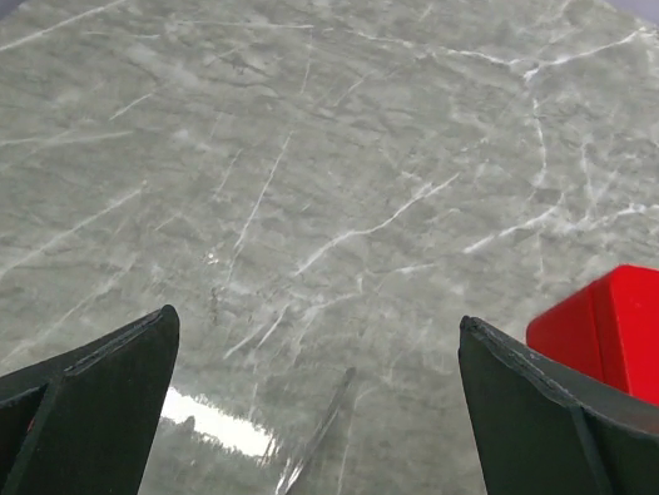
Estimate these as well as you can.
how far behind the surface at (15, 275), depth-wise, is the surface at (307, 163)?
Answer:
around 6.7 cm
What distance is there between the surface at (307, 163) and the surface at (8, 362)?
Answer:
around 18.2 cm
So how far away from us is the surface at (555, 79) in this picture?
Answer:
around 38.8 cm
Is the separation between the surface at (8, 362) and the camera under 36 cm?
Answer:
yes
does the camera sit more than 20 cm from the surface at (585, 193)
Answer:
yes
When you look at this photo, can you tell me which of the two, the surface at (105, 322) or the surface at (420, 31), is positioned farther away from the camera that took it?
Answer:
the surface at (420, 31)
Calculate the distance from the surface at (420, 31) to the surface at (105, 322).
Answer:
around 30.6 cm
